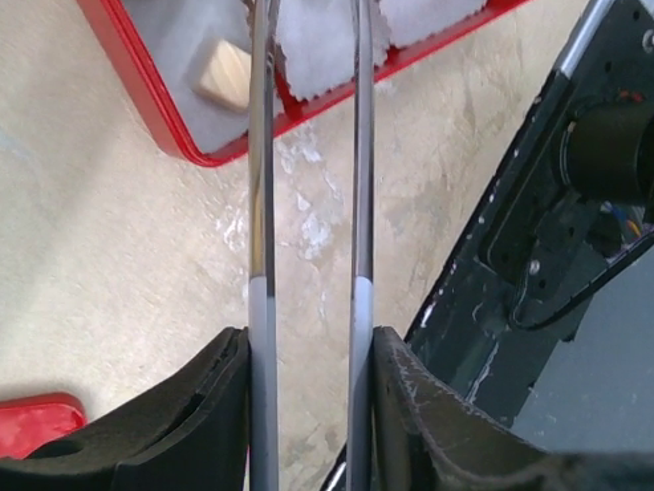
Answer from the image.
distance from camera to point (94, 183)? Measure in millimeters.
257 mm
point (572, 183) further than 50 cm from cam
No
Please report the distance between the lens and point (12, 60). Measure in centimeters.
23.4 cm
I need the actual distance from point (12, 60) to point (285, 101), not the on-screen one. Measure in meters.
0.116 m
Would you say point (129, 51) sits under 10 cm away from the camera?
No
